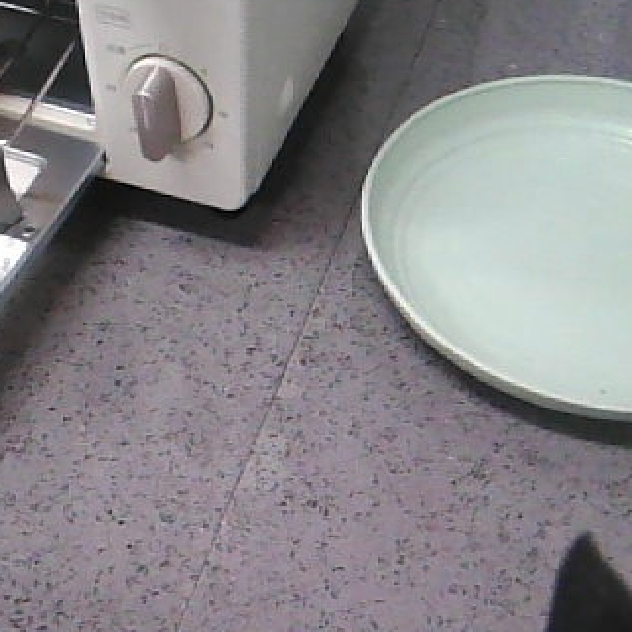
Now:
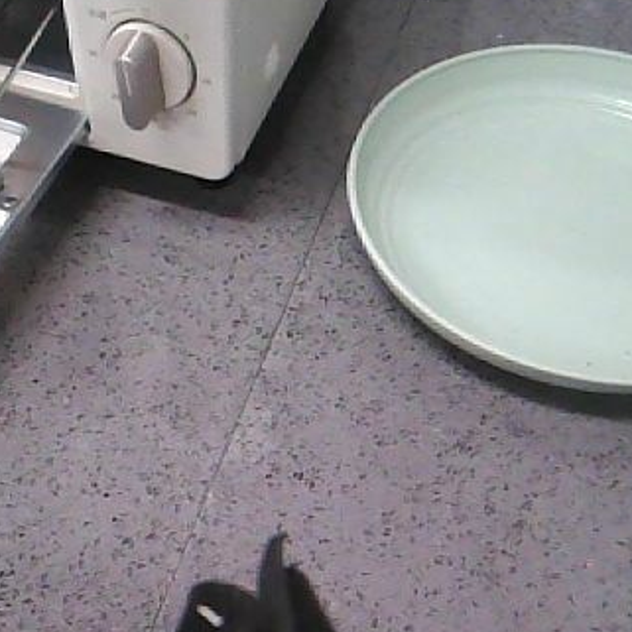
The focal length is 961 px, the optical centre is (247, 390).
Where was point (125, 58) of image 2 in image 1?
[142, 92]
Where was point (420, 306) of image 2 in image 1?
[433, 334]
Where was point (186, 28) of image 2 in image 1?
[202, 63]
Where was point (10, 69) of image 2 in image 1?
[31, 102]
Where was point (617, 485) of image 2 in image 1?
[631, 513]
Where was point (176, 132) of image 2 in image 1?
[192, 164]
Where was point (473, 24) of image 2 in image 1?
[486, 55]
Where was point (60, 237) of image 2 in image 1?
[77, 266]
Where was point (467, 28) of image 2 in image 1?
[480, 59]
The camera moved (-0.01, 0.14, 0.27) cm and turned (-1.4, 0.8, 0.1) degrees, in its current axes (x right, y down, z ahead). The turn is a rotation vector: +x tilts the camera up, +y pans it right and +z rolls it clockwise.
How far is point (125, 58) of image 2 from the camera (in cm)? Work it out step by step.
In image 1: (142, 92)
Lens distortion: small
With the camera's turn undone = (142, 92) rotated by (1.4, -0.8, -0.1) degrees = (127, 66)
Parallax in y = 66 - 58 = 8 px, too small to triangulate
Depth by eye ~ 34.5 cm
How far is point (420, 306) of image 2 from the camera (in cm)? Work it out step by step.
In image 1: (433, 334)
Lens distortion: small
With the camera's turn undone = (433, 334) rotated by (1.4, -0.8, -0.1) degrees = (419, 310)
Parallax in y = 310 - 306 = 4 px, too small to triangulate
Depth by eye ~ 35.6 cm
